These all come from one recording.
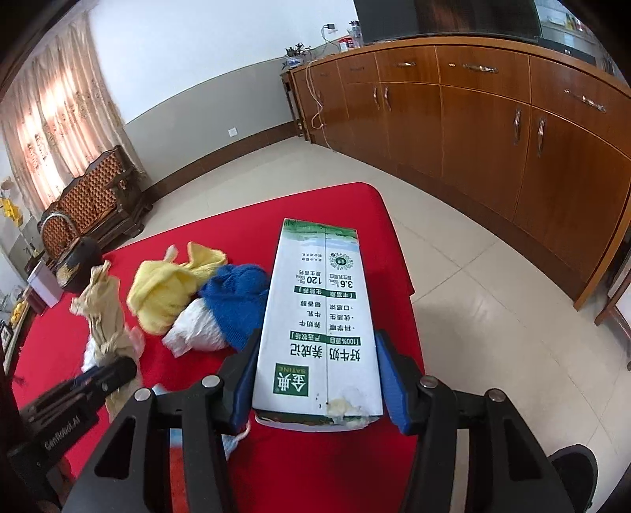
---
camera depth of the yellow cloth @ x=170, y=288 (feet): 0.6
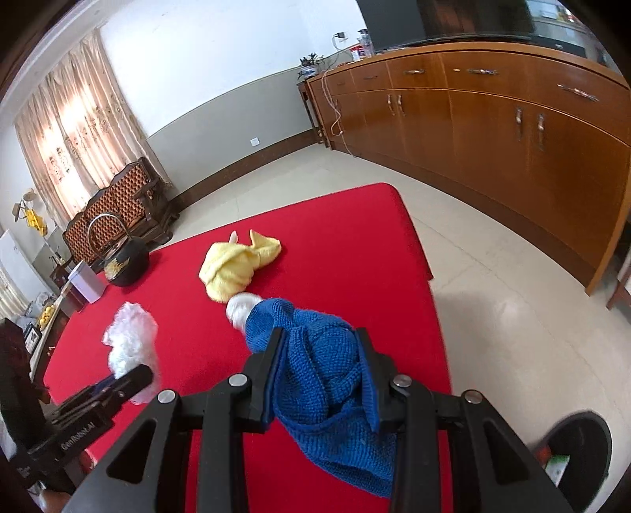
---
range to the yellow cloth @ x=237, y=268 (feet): 0.9
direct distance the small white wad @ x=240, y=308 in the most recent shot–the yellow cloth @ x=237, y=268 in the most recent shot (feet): 0.2
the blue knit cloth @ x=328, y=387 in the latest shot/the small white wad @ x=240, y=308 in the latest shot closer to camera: blue knit cloth
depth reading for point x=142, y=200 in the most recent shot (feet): 5.5
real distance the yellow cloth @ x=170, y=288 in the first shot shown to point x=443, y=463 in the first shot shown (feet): 0.8
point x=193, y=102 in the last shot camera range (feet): 5.9
